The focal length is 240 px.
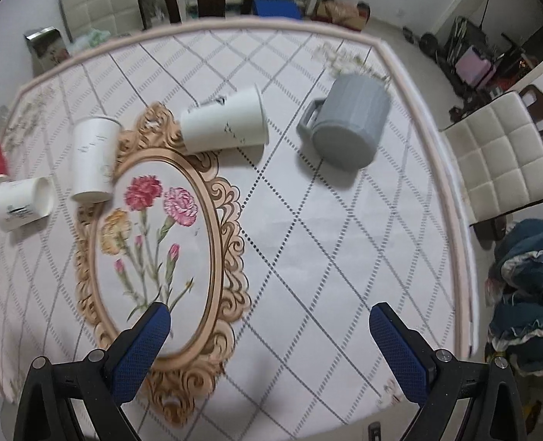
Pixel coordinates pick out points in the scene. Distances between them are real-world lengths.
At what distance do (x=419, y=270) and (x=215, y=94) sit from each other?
0.370 m

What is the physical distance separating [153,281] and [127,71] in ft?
1.142

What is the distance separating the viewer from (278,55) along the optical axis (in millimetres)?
331

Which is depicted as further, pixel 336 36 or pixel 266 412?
pixel 336 36

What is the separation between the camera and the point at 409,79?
37.2cm

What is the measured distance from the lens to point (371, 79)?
0.235 m

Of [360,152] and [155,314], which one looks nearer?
[155,314]

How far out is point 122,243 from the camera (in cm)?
23.1

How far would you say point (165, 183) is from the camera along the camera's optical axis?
25.5 cm

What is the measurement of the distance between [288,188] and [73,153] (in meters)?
0.255

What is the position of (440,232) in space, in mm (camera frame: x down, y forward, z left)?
(14, 293, -256)

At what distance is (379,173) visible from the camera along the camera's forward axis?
298 millimetres

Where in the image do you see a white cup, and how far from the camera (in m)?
(225, 120), 0.221 m

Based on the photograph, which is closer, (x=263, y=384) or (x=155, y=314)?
(x=155, y=314)

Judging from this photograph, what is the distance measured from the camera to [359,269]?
0.858 ft

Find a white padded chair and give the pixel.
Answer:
(504, 159)

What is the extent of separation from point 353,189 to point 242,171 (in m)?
0.138

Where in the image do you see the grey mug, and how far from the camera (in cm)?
(349, 124), 21.9 cm

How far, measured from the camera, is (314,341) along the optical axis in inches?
9.22

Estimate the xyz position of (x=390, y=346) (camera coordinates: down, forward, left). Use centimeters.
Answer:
(5.4, 8.4, -5.3)
